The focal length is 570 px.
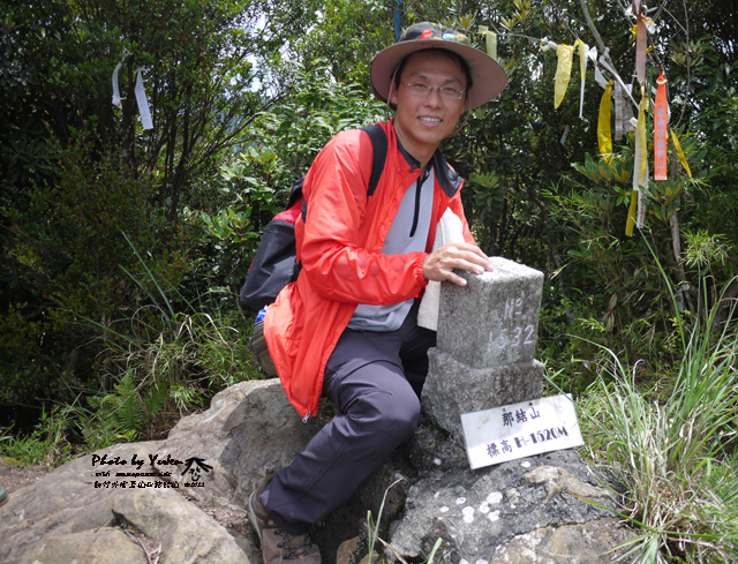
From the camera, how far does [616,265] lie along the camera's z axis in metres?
3.37

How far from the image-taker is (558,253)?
14.0 ft

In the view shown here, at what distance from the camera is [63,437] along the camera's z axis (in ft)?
12.1

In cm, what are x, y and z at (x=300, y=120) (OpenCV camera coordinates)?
(-53, -124, 437)

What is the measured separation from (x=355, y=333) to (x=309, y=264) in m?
0.41

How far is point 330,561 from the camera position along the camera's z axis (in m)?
2.39

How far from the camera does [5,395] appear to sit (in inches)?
144

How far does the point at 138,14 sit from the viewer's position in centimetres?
390

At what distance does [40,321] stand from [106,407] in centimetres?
73

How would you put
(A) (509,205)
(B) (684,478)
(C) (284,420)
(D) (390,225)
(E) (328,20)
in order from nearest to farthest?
(B) (684,478)
(D) (390,225)
(C) (284,420)
(A) (509,205)
(E) (328,20)

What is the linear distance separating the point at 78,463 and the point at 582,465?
8.13 feet

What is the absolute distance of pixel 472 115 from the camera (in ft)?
13.1

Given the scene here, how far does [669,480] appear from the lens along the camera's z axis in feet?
6.20

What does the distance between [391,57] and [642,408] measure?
5.86 ft

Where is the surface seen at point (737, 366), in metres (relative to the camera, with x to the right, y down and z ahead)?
(1.92, 0.44, 2.96)

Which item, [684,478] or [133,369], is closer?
[684,478]

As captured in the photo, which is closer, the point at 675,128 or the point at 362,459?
the point at 362,459

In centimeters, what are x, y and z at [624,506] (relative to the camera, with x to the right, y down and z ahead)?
(86, 76, 192)

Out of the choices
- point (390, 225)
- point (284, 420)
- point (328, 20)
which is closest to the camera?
point (390, 225)

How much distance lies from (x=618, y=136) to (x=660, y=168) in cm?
56

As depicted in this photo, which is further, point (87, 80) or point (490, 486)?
point (87, 80)

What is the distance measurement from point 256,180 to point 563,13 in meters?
2.49

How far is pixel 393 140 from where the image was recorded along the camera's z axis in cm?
248
